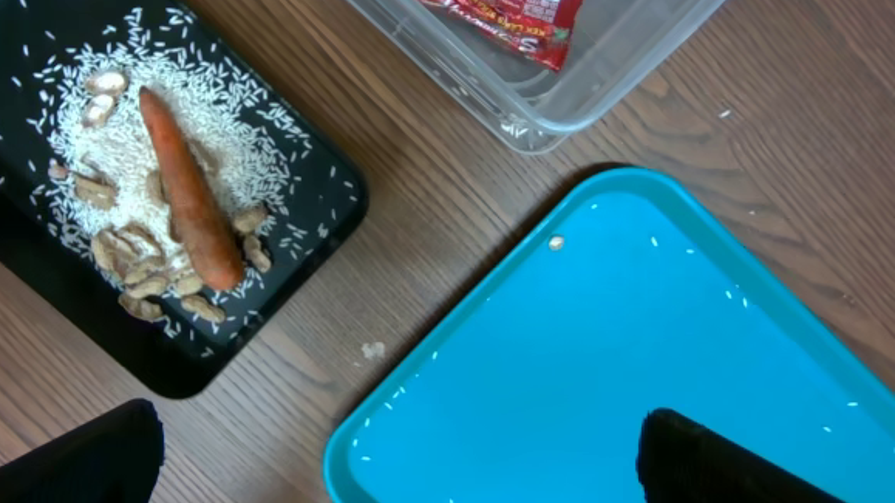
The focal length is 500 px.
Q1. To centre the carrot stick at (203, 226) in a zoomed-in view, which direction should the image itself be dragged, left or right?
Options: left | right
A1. right

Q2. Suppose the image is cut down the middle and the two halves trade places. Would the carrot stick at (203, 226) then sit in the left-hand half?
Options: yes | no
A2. no

